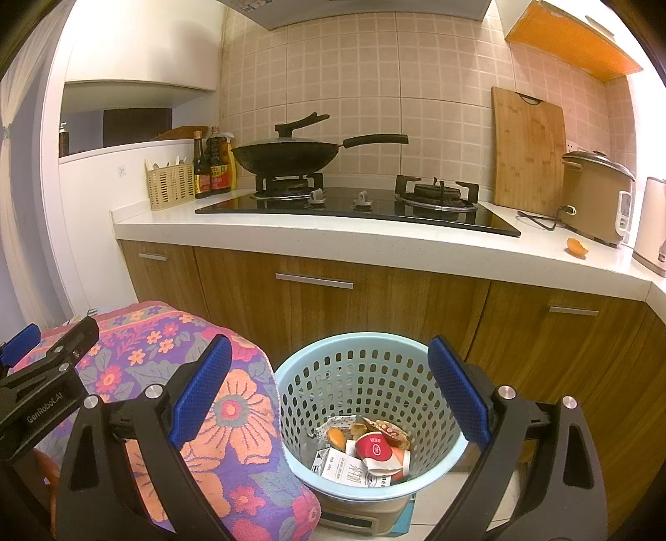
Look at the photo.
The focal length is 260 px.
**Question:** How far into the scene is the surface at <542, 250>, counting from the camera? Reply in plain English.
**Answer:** The surface at <542, 250> lies at roughly 314 mm from the camera.

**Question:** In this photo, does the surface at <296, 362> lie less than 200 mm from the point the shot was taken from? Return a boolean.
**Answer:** False

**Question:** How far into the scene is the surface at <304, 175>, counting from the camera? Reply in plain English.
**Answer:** The distance from the camera to the surface at <304, 175> is 707 mm.

